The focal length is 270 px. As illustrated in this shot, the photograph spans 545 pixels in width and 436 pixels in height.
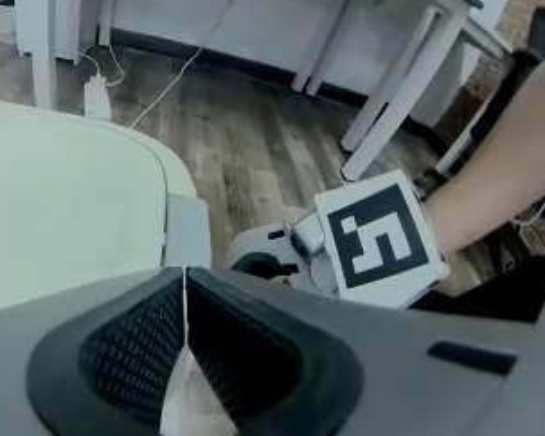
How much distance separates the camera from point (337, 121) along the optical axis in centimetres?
145.1

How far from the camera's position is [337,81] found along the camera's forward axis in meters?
1.527

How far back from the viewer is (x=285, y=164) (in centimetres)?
98.7

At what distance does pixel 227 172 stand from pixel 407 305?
2.379 ft

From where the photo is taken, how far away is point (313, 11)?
117.4cm

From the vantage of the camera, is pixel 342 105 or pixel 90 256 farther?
pixel 342 105

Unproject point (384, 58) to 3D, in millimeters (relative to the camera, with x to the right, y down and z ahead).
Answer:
(708, -869, 1452)

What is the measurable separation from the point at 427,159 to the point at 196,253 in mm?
1860

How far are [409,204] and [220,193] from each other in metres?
0.640

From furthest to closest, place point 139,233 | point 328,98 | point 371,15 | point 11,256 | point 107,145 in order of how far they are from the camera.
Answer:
point 328,98 → point 371,15 → point 107,145 → point 139,233 → point 11,256

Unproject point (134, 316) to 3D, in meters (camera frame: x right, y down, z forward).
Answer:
(-0.040, 0.032, 0.078)

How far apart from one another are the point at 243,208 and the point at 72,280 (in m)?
0.650

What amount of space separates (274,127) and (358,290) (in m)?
1.047

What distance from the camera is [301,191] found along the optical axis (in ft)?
3.047

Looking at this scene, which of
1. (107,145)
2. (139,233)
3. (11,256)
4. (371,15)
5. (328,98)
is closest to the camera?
(11,256)

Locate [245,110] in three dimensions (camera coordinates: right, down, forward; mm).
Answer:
(-101, -455, 1115)

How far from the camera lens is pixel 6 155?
0.120 meters

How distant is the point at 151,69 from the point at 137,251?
119.7 cm

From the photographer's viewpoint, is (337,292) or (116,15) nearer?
(337,292)

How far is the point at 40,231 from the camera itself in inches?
4.51

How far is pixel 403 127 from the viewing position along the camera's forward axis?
1.825m

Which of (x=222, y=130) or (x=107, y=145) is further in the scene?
(x=222, y=130)

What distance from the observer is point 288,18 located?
3.863ft
